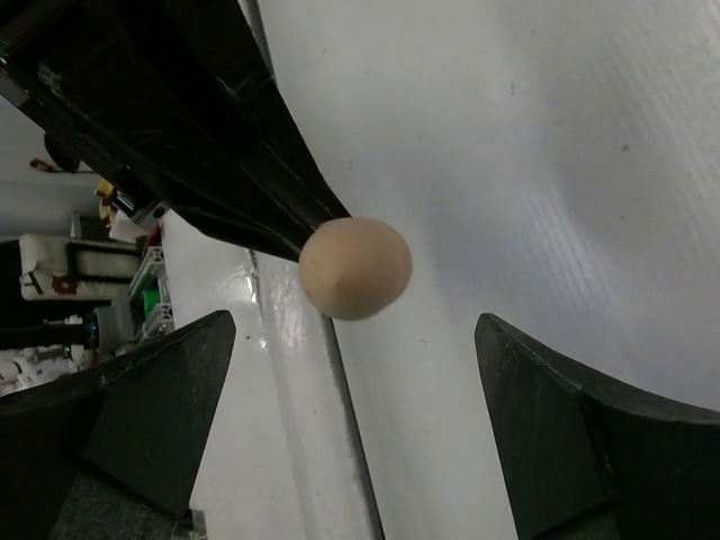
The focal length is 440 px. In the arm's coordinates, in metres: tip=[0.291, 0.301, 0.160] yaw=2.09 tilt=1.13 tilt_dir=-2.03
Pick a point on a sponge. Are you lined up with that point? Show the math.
Sponge: pixel (354, 267)
Going straight down, the gripper lands at: (560, 299)
Offset right in the image: about 0.018 m, ignoring height (the point only appears left of the landing spot because of the viewpoint)
Offset up in the image: about 0.020 m
Image right, in the arm's axes = (cos(yaw), sin(yaw)) = (cos(2.09), sin(2.09)) = (-0.496, 0.868)
Image up, in the arm's axes = (-sin(yaw), cos(yaw)) = (-0.868, -0.496)
Move = offset right * image right + offset up * image up = 0.018 * (-0.496, 0.868) + 0.020 * (-0.868, -0.496) = (-0.026, 0.006) m
New position = tip + move = (0.291, 0.301) + (-0.026, 0.006) = (0.265, 0.307) m
Distance to move = sqrt((-0.026)^2 + 0.006^2) = 0.027 m
Lined up (within 0.02 m)? 0.027 >= 0.02, so no
